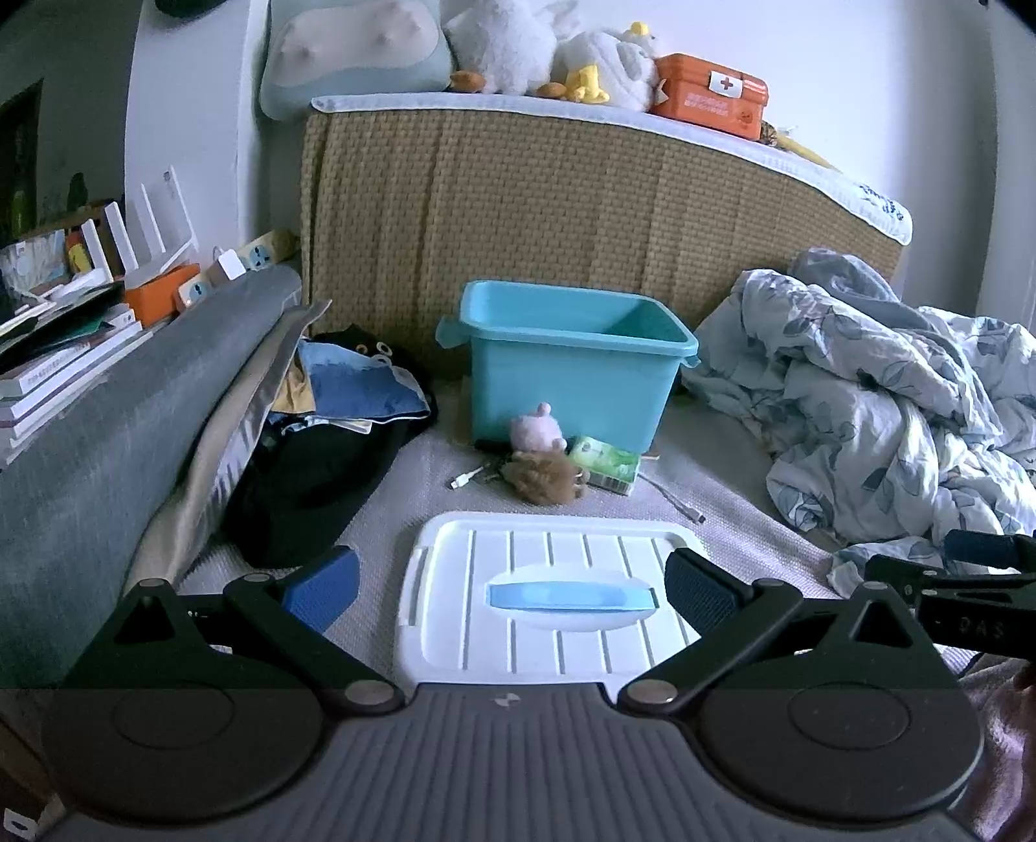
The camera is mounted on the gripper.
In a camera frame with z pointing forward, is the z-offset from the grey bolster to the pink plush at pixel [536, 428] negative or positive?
Positive
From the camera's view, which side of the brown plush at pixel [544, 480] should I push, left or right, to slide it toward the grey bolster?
Right
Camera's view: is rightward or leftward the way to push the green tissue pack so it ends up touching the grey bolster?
Leftward
